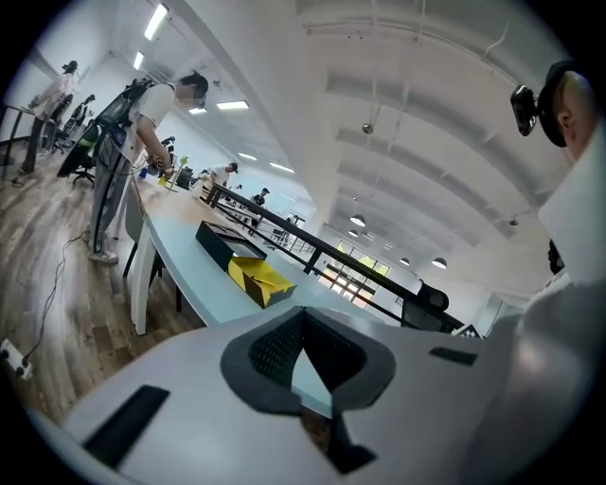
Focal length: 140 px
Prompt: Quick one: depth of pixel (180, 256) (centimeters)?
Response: Depth: 34.9 cm.

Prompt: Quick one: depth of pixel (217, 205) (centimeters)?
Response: Depth: 157.9 cm.

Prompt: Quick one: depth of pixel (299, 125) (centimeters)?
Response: Depth: 215.9 cm.

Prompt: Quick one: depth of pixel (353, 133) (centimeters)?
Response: Depth: 290.0 cm.

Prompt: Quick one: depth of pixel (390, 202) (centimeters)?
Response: Depth: 431.2 cm.

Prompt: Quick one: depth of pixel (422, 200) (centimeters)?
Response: Depth: 341.1 cm.

